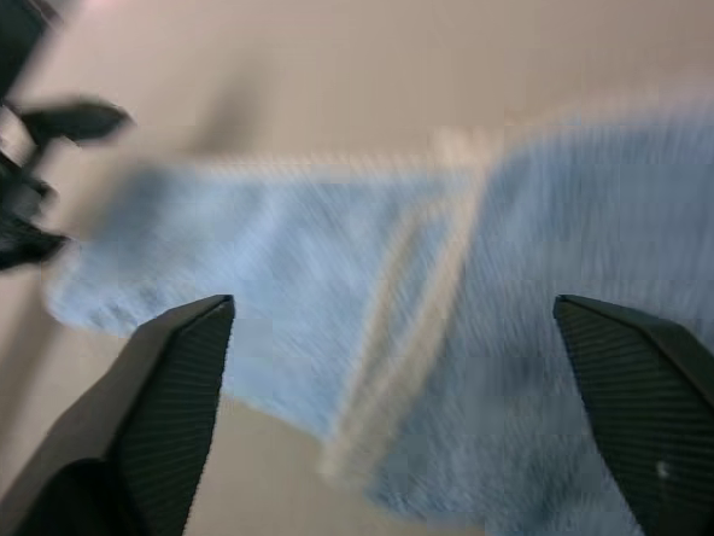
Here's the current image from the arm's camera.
- Quick one: depth of the surface at (635, 398)? Answer in a sentence.
- As far as I can tell, the surface at (635, 398) is 3.0 inches from the camera.
- What distance is the surface at (624, 361) from the camera at? Answer in a sentence.
- As far as I can tell, the surface at (624, 361) is 3.1 inches from the camera.
- Estimate the camera's range to the surface at (282, 283). Answer in a sentence.
- The surface at (282, 283) appears at a camera distance of 7.8 inches.
- In this picture, how far from the camera is the surface at (177, 523)? Answer in a sentence.
- The camera's distance to the surface at (177, 523) comes out to 2.7 inches.
- What's the camera depth reading for the surface at (291, 279)? Answer in a sentence.
- Seen from the camera, the surface at (291, 279) lies at a depth of 7.8 inches.
